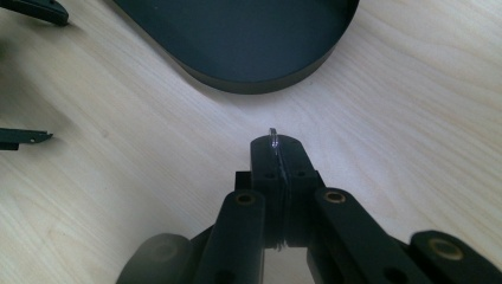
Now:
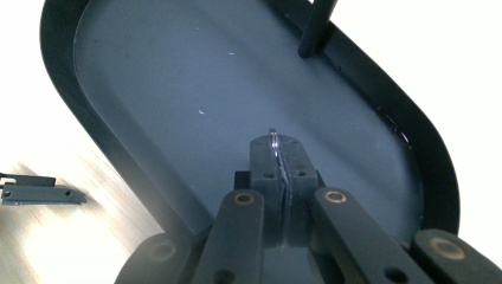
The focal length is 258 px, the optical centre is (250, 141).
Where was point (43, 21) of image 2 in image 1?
out of view
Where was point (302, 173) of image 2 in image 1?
on the gripper
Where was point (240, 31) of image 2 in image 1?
out of view
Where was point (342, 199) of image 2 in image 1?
on the gripper
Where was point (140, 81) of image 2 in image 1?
out of view
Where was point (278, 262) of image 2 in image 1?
[229, 57]
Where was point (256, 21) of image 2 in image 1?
out of view
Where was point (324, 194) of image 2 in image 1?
on the gripper
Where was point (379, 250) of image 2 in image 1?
on the gripper
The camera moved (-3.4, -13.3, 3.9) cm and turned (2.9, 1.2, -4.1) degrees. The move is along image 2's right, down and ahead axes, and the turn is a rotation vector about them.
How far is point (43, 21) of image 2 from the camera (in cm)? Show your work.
Match in image 1: out of view, so can't triangulate
Depth by eye ≈ 16.8 cm
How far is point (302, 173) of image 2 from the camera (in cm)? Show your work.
Match in image 1: it moves with the camera, so can't triangulate
Depth by eye ≈ 8.5 cm
